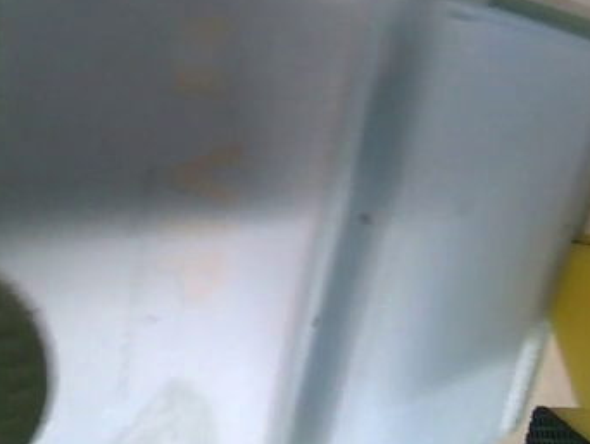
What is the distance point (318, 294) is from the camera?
125 mm

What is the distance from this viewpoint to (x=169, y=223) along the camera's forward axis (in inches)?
4.05

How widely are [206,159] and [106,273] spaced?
0.023 m

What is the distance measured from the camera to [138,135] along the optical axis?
0.314ft

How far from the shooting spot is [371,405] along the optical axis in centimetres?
13.9

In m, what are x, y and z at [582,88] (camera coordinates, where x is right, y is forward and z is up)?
(0.060, 0.146, 0.028)

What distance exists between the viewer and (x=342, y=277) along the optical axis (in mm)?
126

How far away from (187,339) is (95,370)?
0.016 metres

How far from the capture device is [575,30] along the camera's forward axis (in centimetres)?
15.0

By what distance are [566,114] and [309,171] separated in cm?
6.4

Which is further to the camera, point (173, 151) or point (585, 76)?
point (585, 76)

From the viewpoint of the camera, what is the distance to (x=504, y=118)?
0.436 ft

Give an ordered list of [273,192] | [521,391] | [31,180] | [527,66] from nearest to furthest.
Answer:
1. [31,180]
2. [273,192]
3. [527,66]
4. [521,391]

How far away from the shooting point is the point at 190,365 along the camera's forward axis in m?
0.114

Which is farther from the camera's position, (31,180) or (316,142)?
(316,142)

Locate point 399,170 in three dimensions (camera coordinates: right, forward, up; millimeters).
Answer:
(18, 121, 9)

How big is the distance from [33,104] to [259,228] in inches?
1.65

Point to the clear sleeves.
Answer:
[187,220]
